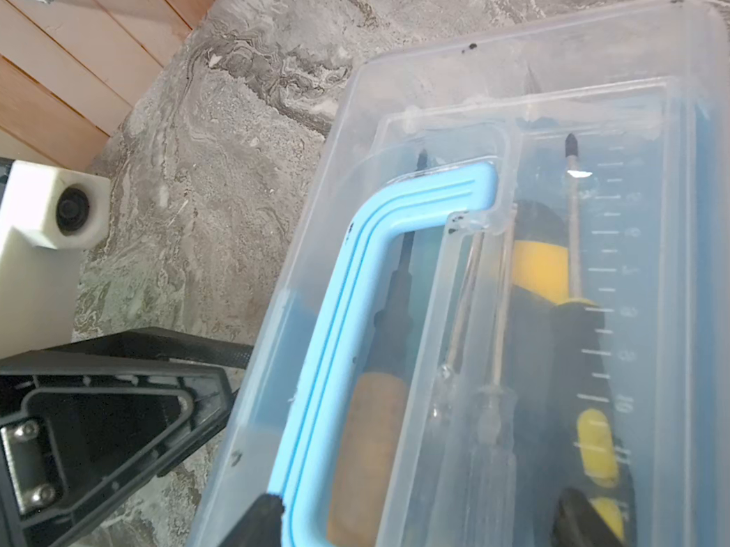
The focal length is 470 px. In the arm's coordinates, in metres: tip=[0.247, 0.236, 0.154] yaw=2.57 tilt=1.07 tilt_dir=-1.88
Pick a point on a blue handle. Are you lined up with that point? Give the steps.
Blue handle: at (351, 290)
Where the gripper would land, going straight down: (550, 534)
Error right in the image ≈ -0.026 m
Error up in the image ≈ 0.058 m
Image right, in the arm's axes = (cos(yaw), sin(yaw)) = (cos(2.57), sin(2.57)) = (-0.841, 0.541)
Image up, in the arm's axes = (-sin(yaw), cos(yaw)) = (-0.541, -0.841)
Move = error right · image right + error up · image up = -0.026 · (-0.841, 0.541) + 0.058 · (-0.541, -0.841) = (-0.010, -0.063) m
Target = tip + move = (0.247, 0.236) + (-0.010, -0.063) = (0.237, 0.173) m
Distance to move = √((-0.010)² + (-0.063)²) = 0.064 m
Lined up (within 0.02 m)? 0.064 ≥ 0.02, so no
